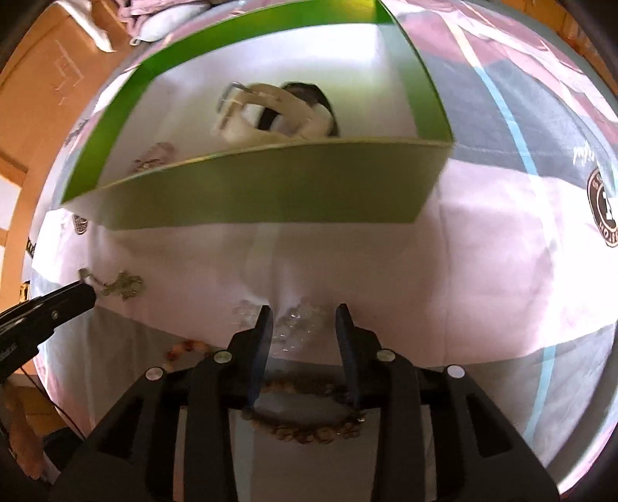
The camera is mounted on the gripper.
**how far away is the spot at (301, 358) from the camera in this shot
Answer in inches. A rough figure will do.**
Somewhere near 5 inches.

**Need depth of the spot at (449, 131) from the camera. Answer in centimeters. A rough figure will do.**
6 centimeters or so.

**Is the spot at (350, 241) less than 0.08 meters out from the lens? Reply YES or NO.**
NO

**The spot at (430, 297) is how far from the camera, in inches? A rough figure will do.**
Roughly 5 inches from the viewpoint.

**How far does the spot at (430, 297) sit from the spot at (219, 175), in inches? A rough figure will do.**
My estimate is 5 inches.

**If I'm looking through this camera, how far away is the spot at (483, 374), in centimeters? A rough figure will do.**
That's 10 centimeters.

